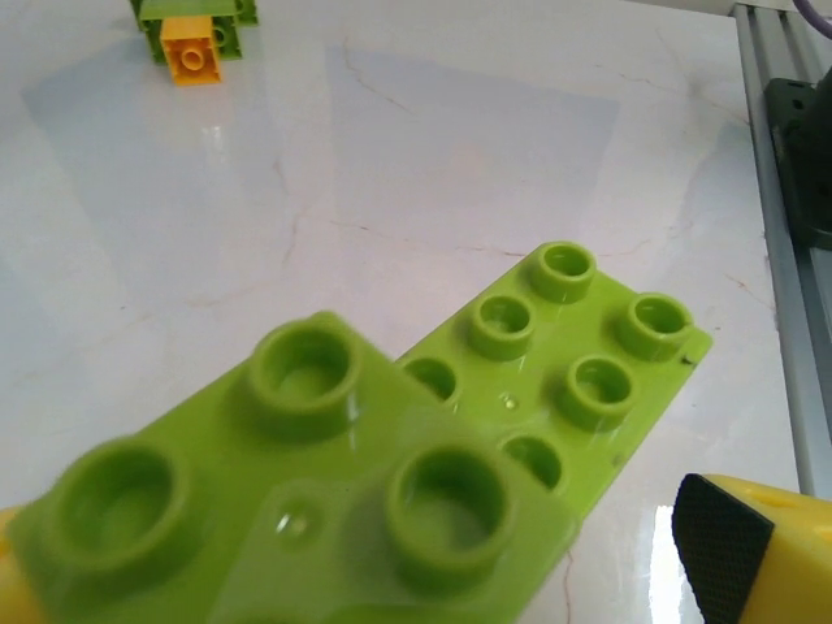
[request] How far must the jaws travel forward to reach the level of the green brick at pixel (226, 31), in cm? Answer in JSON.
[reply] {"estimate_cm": 35.5}
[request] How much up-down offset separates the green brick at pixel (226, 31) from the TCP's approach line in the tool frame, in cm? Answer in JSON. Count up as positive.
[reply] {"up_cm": 9.6}
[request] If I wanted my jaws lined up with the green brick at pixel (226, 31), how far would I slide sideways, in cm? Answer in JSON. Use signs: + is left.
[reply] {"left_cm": 14.4}
